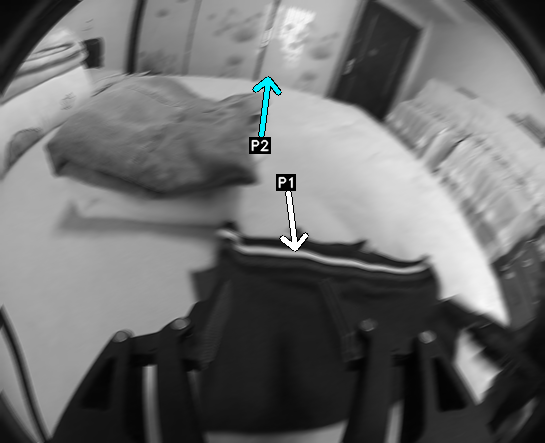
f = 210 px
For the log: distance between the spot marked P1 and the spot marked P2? ~196.6 centimeters.
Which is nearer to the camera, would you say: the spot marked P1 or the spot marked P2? The spot marked P1.
